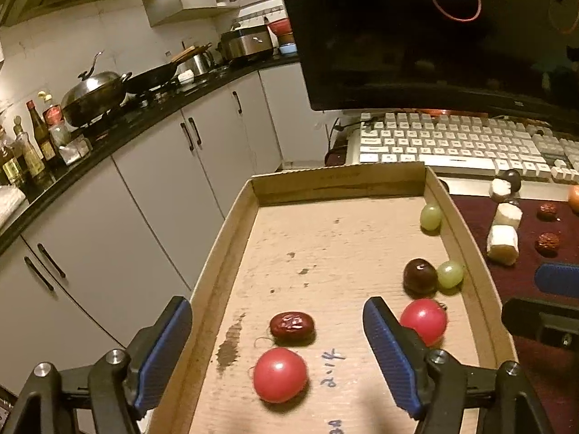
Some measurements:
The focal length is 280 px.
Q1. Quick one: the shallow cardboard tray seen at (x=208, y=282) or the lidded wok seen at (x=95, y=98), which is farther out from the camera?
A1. The lidded wok

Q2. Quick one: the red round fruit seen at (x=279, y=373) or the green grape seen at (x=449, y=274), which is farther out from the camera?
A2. The green grape

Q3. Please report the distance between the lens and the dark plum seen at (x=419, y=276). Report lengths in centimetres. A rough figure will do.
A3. 18 cm

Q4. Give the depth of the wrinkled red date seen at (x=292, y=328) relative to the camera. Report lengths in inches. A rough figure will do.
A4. 7 in

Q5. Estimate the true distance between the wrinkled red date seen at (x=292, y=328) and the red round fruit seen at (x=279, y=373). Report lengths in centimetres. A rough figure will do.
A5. 4 cm

